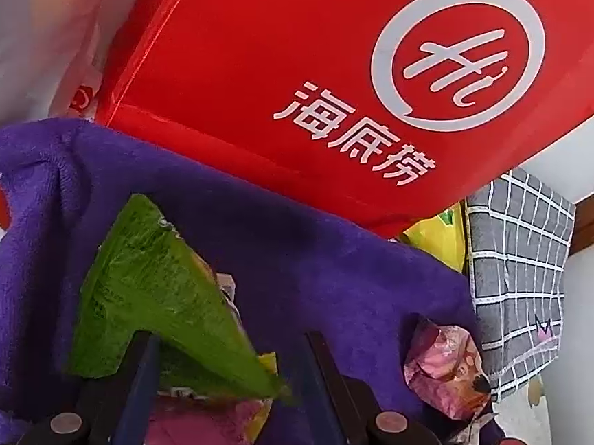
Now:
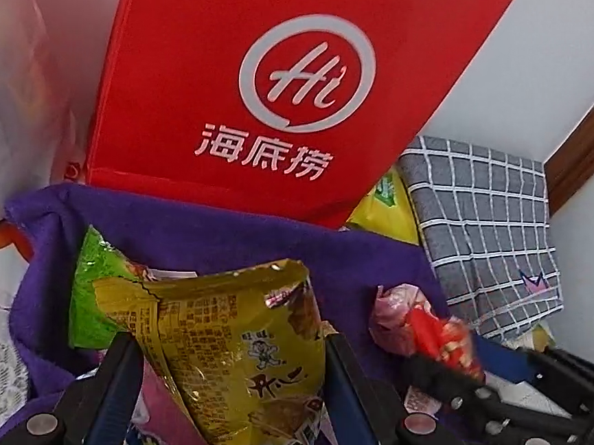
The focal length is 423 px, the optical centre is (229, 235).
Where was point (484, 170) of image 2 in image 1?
[532, 203]
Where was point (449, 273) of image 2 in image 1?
[489, 315]
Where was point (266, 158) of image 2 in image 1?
[360, 147]
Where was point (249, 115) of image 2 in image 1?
[369, 87]
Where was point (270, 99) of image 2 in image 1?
[405, 75]
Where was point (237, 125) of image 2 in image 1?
[347, 95]
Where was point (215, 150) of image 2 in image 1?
[302, 120]
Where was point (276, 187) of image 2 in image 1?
[354, 183]
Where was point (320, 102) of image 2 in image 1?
[459, 99]
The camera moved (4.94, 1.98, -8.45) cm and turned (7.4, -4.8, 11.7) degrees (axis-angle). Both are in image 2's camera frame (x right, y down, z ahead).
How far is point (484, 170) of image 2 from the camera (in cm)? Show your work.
In image 1: (532, 203)
Lens distortion: too large to triangulate
Depth by eye ≈ 44.3 cm
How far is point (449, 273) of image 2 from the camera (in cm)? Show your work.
In image 1: (489, 315)
Lens distortion: too large to triangulate
Depth by eye ≈ 35.9 cm
